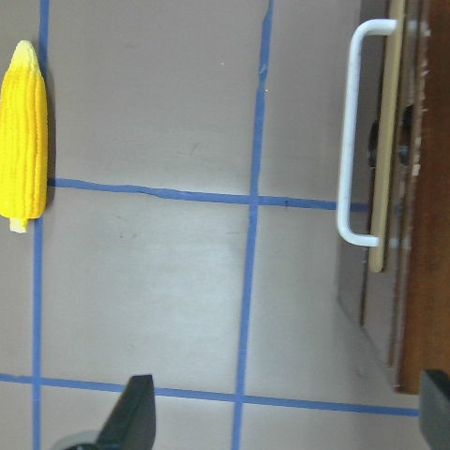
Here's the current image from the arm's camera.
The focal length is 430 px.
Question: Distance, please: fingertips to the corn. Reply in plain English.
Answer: roughly 409 millimeters

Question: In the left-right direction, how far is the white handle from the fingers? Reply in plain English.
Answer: It comes to 78 millimeters right.

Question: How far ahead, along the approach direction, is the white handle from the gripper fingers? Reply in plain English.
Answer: Something like 176 millimeters.

